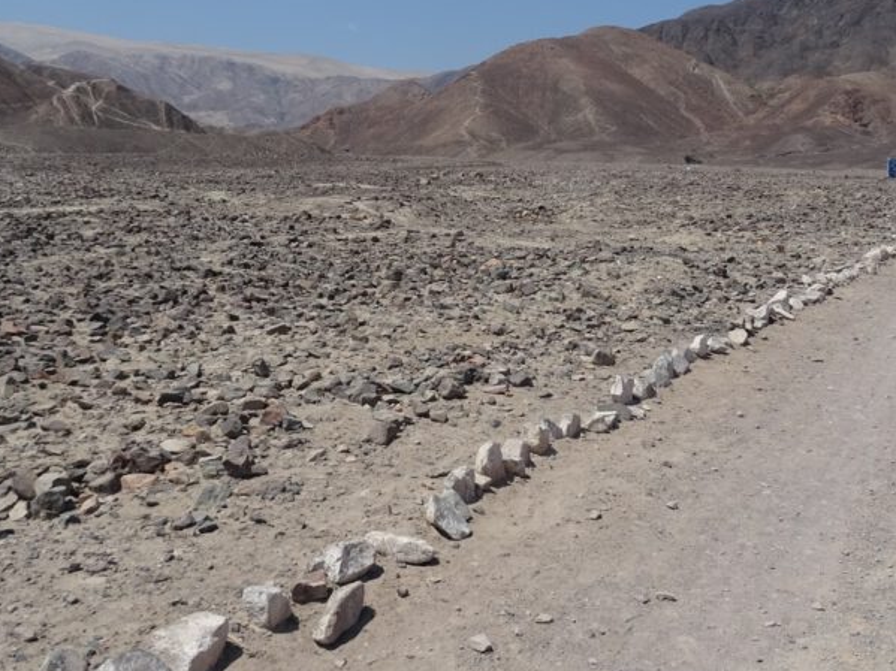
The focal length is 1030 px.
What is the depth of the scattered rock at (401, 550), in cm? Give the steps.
Edges: (366, 541), (438, 552)
Real span ≈ 37.1 cm
Span in the image = √((438 − 366)² + (552 − 541)²) = 73 px
Depth = focal length × real span / span in the image = 1030 × 37.1 / 73 = 523.5 cm
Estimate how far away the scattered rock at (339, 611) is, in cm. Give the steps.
Edges: (358, 581), (326, 649)
Real span ≈ 32.5 cm
Span in the image = √((358 − 326)² + (649 − 581)²) = 75 px
Depth = focal length × real span / span in the image = 1030 × 32.5 / 75 = 446.3 cm
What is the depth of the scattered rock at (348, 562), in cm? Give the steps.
Edges: (319, 568), (377, 553)
Real span ≈ 29.0 cm
Span in the image = √((377 − 319)² + (568 − 553)²) = 60 px
Depth = focal length × real span / span in the image = 1030 × 29.0 / 60 = 497.8 cm
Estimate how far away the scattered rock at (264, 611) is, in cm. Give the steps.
Edges: (240, 607), (293, 607)
Real span ≈ 23.1 cm
Span in the image = 293 − 240 = 53 px
Depth = focal length × real span / span in the image = 1030 × 23.1 / 53 = 448.9 cm
